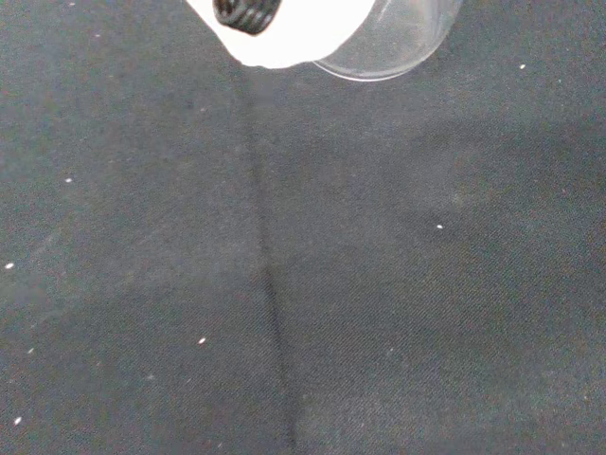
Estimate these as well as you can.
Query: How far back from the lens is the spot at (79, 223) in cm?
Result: 20.7 cm.
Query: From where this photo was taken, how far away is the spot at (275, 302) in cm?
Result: 19.5 cm.
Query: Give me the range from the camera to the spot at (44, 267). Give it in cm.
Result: 20.2 cm.
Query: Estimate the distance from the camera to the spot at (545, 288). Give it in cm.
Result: 19.4 cm.
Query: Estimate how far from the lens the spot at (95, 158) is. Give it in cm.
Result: 21.5 cm.
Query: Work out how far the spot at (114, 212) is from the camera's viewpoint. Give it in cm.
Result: 20.8 cm.
